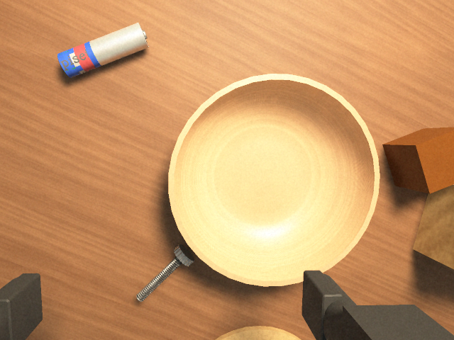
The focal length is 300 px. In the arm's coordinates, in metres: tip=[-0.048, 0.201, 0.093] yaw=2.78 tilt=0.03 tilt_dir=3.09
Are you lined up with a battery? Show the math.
Battery: pixel (103, 50)
Where the gripper would land: (180, 237)
Gap right in the picture ~ -0.043 m
Gap up in the picture ~ 0.114 m
Picture right, in the arm's axes = (cos(yaw), sin(yaw)) = (cos(2.78), sin(2.78)) = (-0.935, 0.354)
Picture up, in the arm's axes = (-sin(yaw), cos(yaw)) = (-0.354, -0.935)
Move = gap right * picture right + gap up * picture up = -0.043 * (-0.935, 0.354) + 0.114 * (-0.354, -0.935) = (0.000, -0.122) m
New position = tip + move = (-0.048, 0.201) + (0.000, -0.122) = (-0.048, 0.079) m
Distance to move = sqrt(0.000**2 + (-0.122)**2) = 0.122 m
Lined up (within 0.02 m)? 0.122 >= 0.02, so no
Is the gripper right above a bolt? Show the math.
Bolt: pixel (172, 265)
Where the gripper would land: (180, 237)
Gap right in the picture ~ -0.004 m
Gap up in the picture ~ -0.014 m
Picture right, in the arm's axes = (cos(yaw), sin(yaw)) = (cos(2.78), sin(2.78)) = (-0.935, 0.354)
Picture up, in the arm's axes = (-sin(yaw), cos(yaw)) = (-0.354, -0.935)
Move = gap right * picture right + gap up * picture up = -0.004 * (-0.935, 0.354) + (-0.014) * (-0.354, -0.935) = (0.009, 0.012) m
New position = tip + move = (-0.048, 0.201) + (0.009, 0.012) = (-0.039, 0.213) m
Distance to move = sqrt(0.009**2 + 0.012**2) = 0.015 m
Lined up (within 0.02 m)? 0.015 < 0.02, so yes
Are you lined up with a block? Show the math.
Block: pixel (430, 159)
Where the gripper would land: (180, 237)
Gap right in the picture ~ 0.144 m
Gap up in the picture ~ 0.054 m
Picture right, in the arm's axes = (cos(yaw), sin(yaw)) = (cos(2.78), sin(2.78)) = (-0.935, 0.354)
Picture up, in the arm's axes = (-sin(yaw), cos(yaw)) = (-0.354, -0.935)
Move = gap right * picture right + gap up * picture up = 0.144 * (-0.935, 0.354) + 0.054 * (-0.354, -0.935) = (-0.154, 0.000) m
New position = tip + move = (-0.048, 0.201) + (-0.154, 0.000) = (-0.202, 0.201) m
Distance to move = sqrt((-0.154)**2 + 0.000**2) = 0.154 m
Lined up (within 0.02 m)? 0.154 >= 0.02, so no
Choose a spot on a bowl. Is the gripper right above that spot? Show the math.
Bowl: pixel (273, 179)
Where the gripper would land: (180, 237)
Gap right in the picture ~ 0.060 m
Gap up in the picture ~ 0.039 m
Picture right, in the arm's axes = (cos(yaw), sin(yaw)) = (cos(2.78), sin(2.78)) = (-0.935, 0.354)
Picture up, in the arm's axes = (-sin(yaw), cos(yaw)) = (-0.354, -0.935)
Move = gap right * picture right + gap up * picture up = 0.060 * (-0.935, 0.354) + 0.039 * (-0.354, -0.935) = (-0.070, -0.015) m
New position = tip + move = (-0.048, 0.201) + (-0.070, -0.015) = (-0.118, 0.186) m
Distance to move = sqrt((-0.070)**2 + (-0.015)**2) = 0.072 m
Lined up (within 0.02 m)? 0.072 >= 0.02, so no
